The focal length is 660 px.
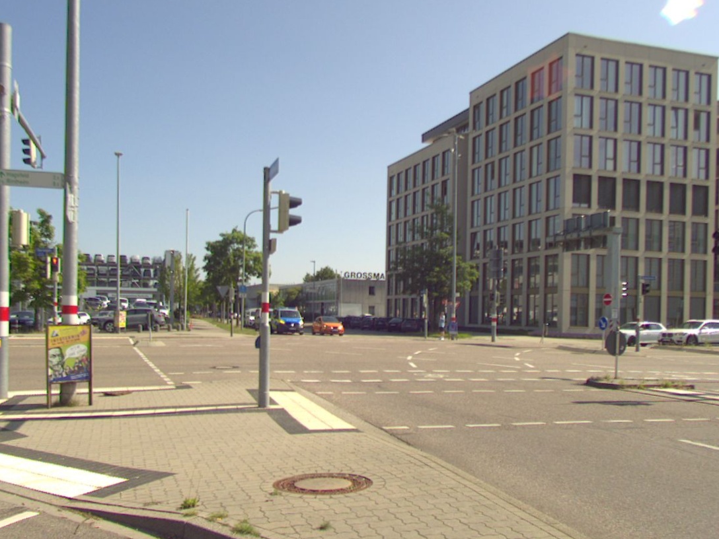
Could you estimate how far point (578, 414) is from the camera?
10.4m

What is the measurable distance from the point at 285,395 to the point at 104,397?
323 cm

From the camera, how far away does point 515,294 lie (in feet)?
222

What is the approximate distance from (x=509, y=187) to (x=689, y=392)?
5685 cm

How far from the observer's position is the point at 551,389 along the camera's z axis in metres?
14.2

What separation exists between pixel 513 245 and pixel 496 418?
2394 inches

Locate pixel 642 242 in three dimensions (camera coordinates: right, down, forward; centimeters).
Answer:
(2612, -235, 6397)

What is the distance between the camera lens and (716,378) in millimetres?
19411

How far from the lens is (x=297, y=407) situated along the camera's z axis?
1007 centimetres

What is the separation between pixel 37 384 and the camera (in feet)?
43.3

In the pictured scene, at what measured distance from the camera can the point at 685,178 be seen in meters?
66.3

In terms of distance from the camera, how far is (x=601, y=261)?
62864 millimetres

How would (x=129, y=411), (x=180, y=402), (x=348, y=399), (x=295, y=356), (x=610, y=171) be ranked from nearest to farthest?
(x=129, y=411), (x=180, y=402), (x=348, y=399), (x=295, y=356), (x=610, y=171)

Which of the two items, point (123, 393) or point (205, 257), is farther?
point (205, 257)

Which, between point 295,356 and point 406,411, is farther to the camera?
point 295,356

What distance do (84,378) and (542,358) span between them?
19.8m

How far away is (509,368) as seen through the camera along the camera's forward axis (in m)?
20.0

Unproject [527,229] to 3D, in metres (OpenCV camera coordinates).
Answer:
(16.18, -3.69, 66.25)

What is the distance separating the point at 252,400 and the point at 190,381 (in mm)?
3937

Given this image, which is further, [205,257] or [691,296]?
[691,296]

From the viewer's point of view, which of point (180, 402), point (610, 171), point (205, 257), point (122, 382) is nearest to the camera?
point (180, 402)

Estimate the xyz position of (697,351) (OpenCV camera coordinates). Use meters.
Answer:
(16.01, 3.88, 32.60)

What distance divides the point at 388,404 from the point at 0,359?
13.5 meters
